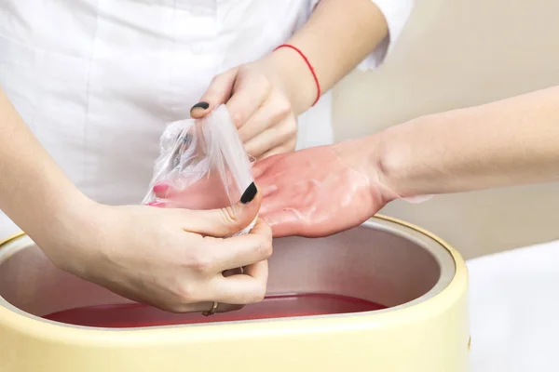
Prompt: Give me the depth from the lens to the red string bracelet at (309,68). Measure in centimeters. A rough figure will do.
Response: 75

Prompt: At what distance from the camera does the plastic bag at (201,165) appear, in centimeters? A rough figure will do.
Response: 63

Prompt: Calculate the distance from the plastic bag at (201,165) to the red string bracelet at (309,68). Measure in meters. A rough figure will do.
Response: 0.16

